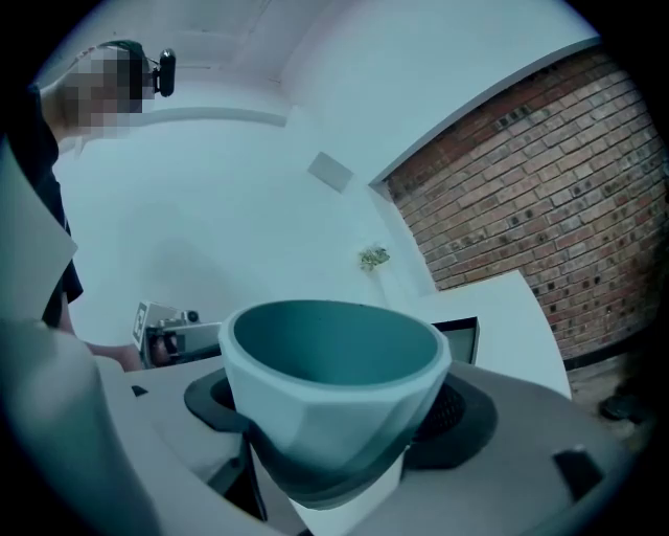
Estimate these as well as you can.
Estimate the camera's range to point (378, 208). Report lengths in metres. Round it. 0.74 metres
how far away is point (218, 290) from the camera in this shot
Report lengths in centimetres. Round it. 41 centimetres
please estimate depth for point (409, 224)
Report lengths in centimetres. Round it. 82 centimetres
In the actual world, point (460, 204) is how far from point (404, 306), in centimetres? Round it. 54 centimetres
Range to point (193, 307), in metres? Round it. 0.36 metres
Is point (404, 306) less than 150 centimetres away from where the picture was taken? yes
